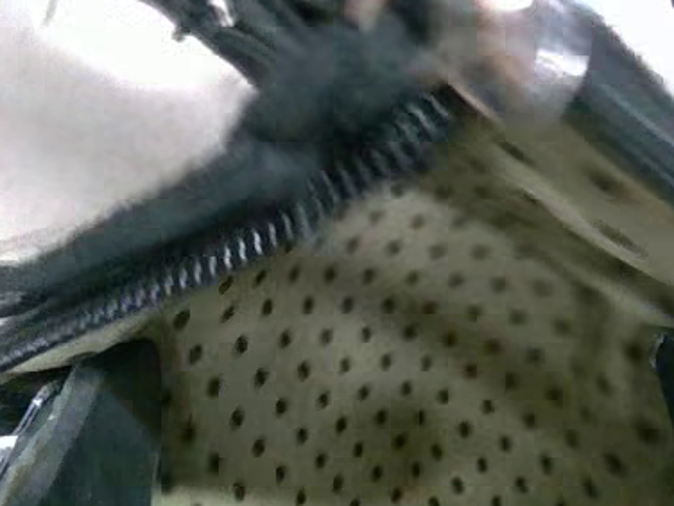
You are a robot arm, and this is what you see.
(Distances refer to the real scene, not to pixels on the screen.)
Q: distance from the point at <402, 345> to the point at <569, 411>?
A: Close to 0.029 metres.
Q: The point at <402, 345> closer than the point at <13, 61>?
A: Yes.
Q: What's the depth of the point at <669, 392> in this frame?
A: The camera is 0.089 metres from the point at <669, 392>.
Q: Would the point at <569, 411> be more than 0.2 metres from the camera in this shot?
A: No.
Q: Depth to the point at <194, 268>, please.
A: Estimated at 0.062 metres.
